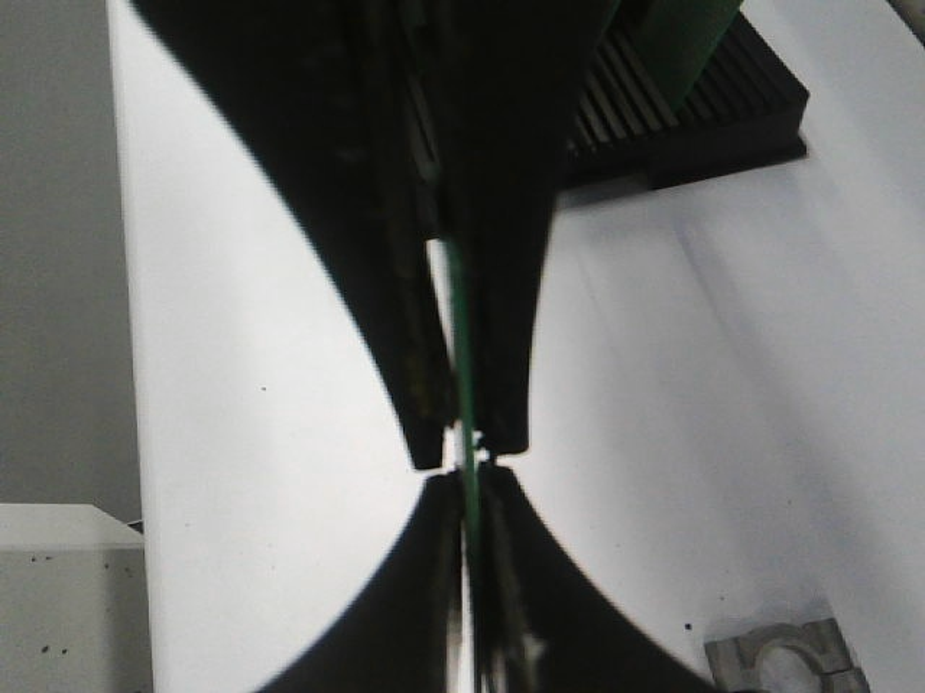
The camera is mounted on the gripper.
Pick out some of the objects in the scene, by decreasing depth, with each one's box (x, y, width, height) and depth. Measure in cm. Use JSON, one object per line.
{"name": "black slotted rack", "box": [565, 14, 244, 174], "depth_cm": 37.3}
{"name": "gray metal bracket", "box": [705, 618, 165, 75], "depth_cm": 27.7}

